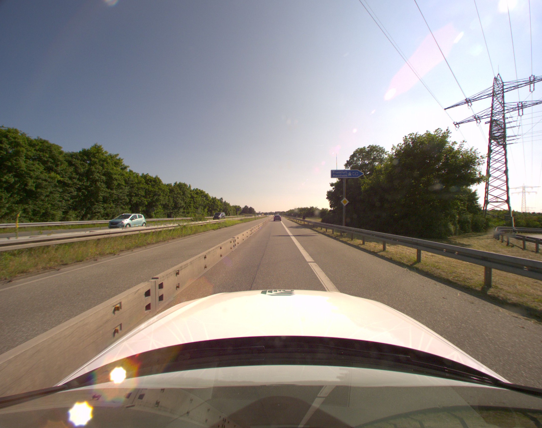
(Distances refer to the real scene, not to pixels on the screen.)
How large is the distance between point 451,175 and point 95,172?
131ft

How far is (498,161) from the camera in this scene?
44.8 meters

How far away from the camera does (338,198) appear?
34356mm

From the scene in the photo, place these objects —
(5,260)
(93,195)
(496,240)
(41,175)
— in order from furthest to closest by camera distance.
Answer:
1. (93,195)
2. (41,175)
3. (496,240)
4. (5,260)

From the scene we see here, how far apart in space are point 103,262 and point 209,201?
225 feet

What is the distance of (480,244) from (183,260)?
20.1 meters

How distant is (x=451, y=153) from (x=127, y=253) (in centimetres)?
2583

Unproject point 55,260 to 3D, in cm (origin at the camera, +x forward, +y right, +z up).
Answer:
(626, -678, -145)

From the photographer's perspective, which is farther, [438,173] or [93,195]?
[93,195]

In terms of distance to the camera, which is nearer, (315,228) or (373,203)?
(315,228)

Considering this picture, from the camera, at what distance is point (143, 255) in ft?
27.1

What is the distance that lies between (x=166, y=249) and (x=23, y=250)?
4430 millimetres

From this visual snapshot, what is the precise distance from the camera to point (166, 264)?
21.9 feet

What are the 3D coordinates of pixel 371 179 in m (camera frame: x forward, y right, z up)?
(24.94, 11.88, 4.09)

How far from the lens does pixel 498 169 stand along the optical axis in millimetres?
44771

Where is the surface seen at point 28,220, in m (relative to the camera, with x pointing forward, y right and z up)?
(20.31, -24.62, -0.78)

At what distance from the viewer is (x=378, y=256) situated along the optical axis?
7.24 metres

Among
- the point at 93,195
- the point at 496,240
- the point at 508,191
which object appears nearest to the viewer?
the point at 496,240

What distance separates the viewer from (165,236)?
12749 mm

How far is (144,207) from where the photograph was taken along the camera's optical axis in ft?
127

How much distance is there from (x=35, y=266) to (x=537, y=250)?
22.3 meters

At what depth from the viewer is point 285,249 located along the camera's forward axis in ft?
29.8

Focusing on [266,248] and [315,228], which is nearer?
[266,248]
